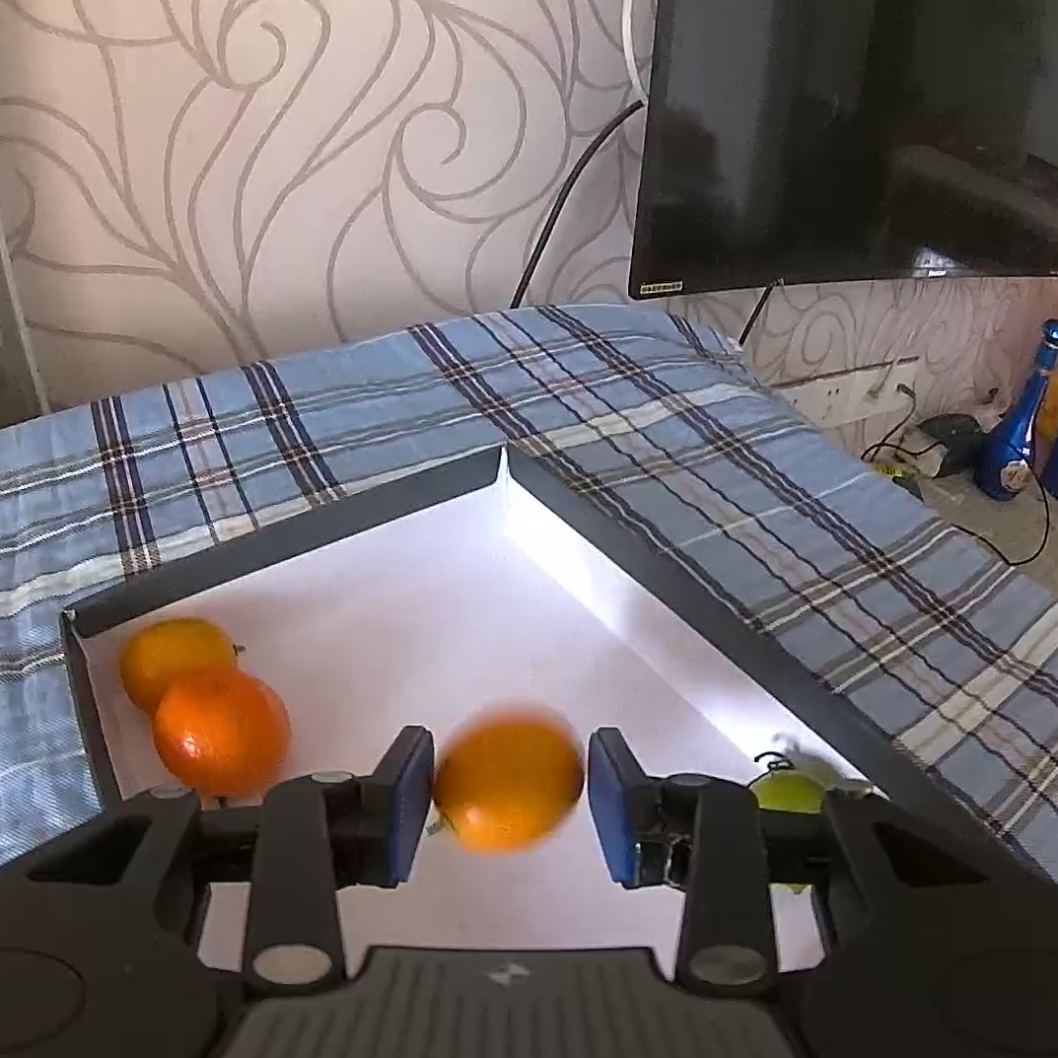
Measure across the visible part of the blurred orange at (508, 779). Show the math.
Actual size ≈ 2.8 cm
Edges: (506, 710), (512, 852)
Apparent size = √((512 − 506)² + (852 − 710)²) = 142 px
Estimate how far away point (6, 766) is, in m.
0.201
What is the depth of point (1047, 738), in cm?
21.5
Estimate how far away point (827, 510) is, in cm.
32.3
